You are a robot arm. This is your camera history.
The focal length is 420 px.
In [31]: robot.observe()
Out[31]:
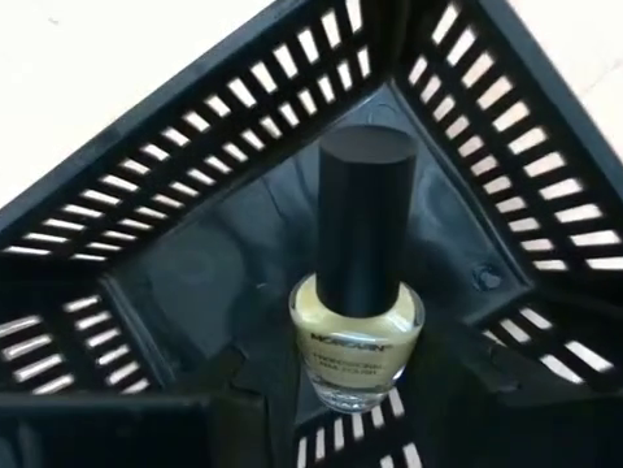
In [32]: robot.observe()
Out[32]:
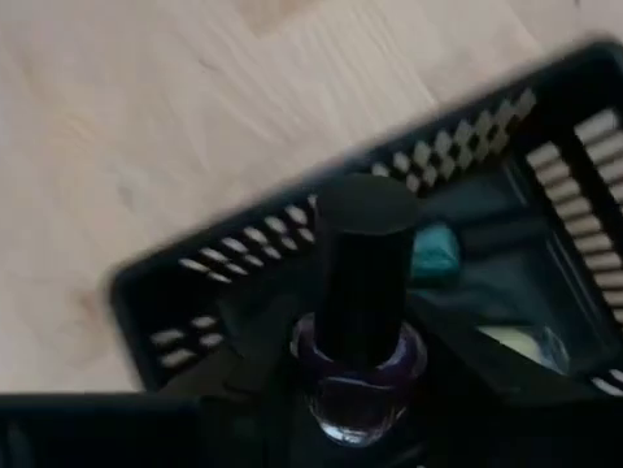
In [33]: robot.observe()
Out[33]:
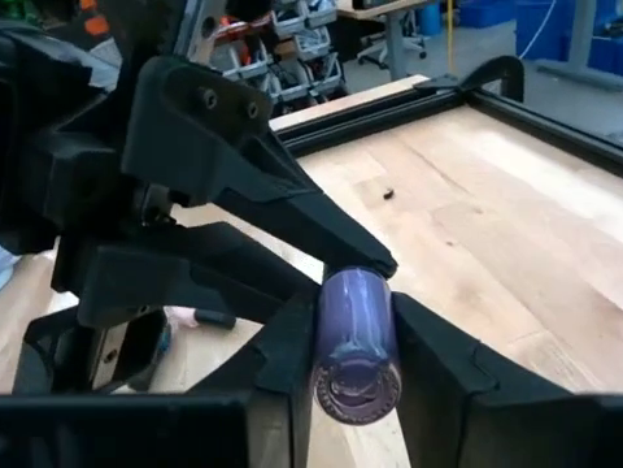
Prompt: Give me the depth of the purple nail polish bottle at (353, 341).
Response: ~80 mm.

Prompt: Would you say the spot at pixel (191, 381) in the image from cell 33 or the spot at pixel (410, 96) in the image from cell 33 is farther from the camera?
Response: The spot at pixel (410, 96) in the image from cell 33.

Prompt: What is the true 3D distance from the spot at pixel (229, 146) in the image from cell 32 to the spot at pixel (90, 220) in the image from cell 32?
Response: ~64 mm.

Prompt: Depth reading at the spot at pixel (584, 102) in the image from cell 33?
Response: ~2355 mm.

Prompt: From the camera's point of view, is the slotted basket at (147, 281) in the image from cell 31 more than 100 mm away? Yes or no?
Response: Yes.

